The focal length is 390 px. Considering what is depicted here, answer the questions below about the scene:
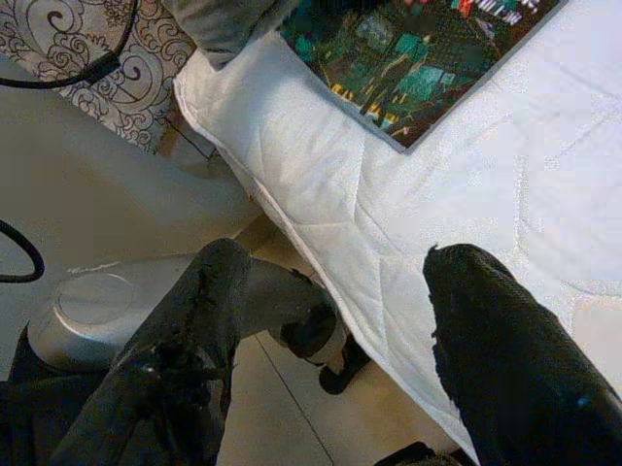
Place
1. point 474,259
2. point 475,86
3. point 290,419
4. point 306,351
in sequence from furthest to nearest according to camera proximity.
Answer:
point 290,419 > point 306,351 > point 475,86 > point 474,259

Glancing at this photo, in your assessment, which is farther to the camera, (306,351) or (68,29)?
(306,351)

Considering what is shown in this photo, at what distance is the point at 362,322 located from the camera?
0.293m

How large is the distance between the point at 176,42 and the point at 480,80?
378mm

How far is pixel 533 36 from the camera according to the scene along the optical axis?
25.3 cm

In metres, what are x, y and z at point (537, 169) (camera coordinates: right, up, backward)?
(0.128, 0.035, -0.221)

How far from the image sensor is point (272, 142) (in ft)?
1.148

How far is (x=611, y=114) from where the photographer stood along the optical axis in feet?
0.704

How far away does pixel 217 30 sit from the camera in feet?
1.289

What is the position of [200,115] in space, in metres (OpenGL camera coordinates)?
(-0.124, 0.129, -0.436)

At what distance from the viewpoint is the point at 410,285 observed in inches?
9.84

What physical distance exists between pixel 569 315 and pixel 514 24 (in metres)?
0.189

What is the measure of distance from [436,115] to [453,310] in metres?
0.205

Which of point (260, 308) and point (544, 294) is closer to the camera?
point (544, 294)

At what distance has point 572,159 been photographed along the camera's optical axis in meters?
0.215

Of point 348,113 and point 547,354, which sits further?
point 348,113

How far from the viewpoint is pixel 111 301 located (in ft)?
1.004

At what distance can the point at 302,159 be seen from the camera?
0.324 m

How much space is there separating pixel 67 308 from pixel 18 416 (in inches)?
2.92

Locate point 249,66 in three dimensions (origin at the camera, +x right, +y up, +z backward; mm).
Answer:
(-61, 161, -383)

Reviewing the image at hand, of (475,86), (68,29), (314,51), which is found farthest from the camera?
(68,29)

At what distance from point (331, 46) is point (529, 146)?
0.179 metres

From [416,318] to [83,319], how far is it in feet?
0.786
